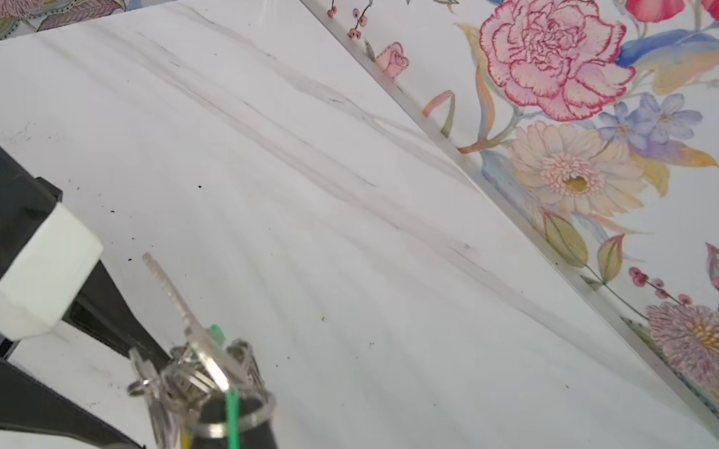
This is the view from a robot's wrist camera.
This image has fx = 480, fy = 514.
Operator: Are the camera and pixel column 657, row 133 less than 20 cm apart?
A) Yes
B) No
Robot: B
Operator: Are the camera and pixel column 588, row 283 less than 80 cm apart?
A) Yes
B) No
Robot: A
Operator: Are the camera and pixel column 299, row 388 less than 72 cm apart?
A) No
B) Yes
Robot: B
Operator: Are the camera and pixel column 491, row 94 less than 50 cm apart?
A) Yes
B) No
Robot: B
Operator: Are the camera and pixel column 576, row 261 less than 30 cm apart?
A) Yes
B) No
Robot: B
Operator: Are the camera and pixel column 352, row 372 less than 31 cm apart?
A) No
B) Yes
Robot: A
